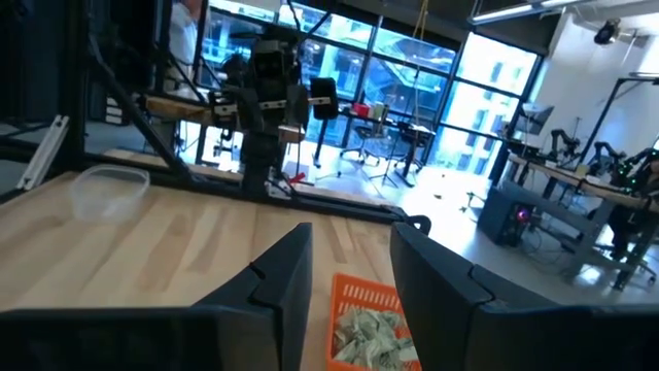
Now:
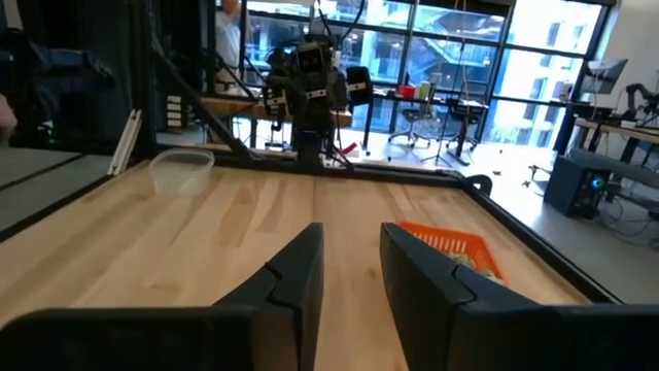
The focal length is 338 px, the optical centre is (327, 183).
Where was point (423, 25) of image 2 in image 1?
[383, 46]
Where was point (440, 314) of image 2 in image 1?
on the gripper
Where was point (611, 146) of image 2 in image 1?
[535, 182]
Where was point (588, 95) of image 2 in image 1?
[520, 133]
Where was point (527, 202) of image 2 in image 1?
[463, 228]
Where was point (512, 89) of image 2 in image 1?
[457, 117]
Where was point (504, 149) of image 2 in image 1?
[446, 174]
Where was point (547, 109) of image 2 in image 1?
[486, 139]
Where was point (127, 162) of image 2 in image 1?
[44, 174]
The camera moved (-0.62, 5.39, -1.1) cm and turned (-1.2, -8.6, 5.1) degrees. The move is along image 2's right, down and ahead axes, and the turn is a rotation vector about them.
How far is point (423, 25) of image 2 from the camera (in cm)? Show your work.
In image 1: (383, 46)
Lens distortion: small
Corrected for the turn = (383, 46) rotated by (1.2, 8.6, -5.1) degrees = (424, 26)
Shift in x = 424 - 423 = 1 px, too small to triangulate
Estimated depth ≈ 403.9 cm
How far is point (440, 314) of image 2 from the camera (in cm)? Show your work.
In image 1: it moves with the camera, so can't triangulate
Estimated depth ≈ 6.5 cm
